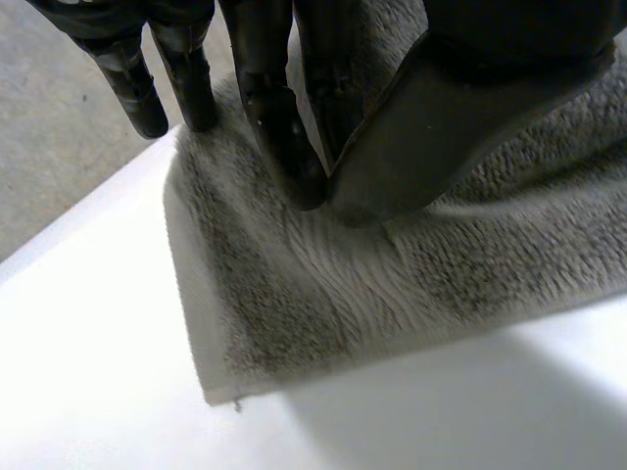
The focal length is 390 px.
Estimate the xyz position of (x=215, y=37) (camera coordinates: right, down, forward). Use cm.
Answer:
(-14.8, -30.0, 57.0)

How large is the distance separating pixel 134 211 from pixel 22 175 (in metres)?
0.266

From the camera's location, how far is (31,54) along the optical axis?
480mm

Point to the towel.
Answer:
[295,295]

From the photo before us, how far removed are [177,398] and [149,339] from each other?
54mm

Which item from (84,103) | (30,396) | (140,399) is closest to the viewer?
(140,399)

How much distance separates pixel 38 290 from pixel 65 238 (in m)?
0.104

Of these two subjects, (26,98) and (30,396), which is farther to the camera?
(26,98)

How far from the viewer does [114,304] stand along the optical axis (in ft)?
0.869

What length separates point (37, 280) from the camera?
15.24 inches

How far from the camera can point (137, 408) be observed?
0.592 ft

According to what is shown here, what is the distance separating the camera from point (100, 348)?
0.234 m

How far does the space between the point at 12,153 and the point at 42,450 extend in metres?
0.465

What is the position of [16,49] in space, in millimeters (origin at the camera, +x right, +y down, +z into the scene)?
(-368, -234, 472)

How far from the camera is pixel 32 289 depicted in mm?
377

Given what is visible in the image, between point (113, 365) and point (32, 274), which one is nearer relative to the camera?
point (113, 365)

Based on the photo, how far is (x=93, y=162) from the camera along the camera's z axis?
556 mm

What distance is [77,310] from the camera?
287 mm
